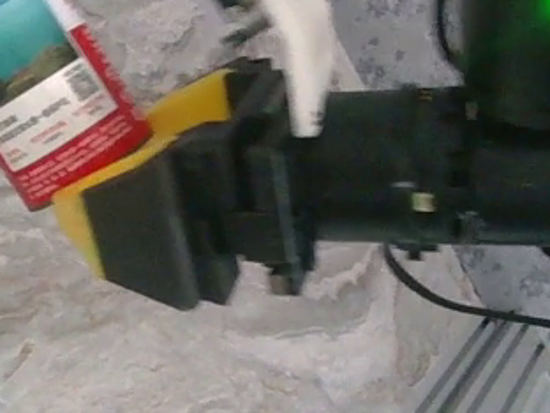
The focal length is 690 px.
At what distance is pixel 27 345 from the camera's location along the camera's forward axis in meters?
0.37

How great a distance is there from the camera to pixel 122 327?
41.7 cm

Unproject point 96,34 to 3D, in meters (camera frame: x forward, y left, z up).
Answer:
(0.482, 0.128, 0.123)

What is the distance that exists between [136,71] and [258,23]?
11.49 inches

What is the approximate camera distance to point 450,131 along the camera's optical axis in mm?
231

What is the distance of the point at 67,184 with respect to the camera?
0.26 metres

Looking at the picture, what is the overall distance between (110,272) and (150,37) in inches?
12.46

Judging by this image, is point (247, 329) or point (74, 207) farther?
point (247, 329)

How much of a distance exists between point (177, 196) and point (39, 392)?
19.8cm

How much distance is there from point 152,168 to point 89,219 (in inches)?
1.36

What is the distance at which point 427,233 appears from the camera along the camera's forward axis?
24.3 cm

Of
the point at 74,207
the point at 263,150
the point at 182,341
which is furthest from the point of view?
the point at 182,341

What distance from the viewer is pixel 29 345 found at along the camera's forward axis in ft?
1.22

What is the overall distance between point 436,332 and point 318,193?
0.45 meters

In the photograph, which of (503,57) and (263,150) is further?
(263,150)

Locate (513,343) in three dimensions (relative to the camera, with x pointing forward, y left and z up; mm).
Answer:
(748, -246, -141)

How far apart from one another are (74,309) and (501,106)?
28.0cm

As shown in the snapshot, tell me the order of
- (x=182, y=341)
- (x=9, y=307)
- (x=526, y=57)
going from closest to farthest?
(x=526, y=57)
(x=9, y=307)
(x=182, y=341)

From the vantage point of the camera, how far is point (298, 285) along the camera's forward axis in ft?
0.80

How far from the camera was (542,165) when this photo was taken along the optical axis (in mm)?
221

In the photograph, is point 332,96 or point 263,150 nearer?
point 263,150

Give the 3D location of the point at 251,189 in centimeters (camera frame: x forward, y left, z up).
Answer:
(23.0, 0.8, 0.6)

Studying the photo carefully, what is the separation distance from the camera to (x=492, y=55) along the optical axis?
0.643ft
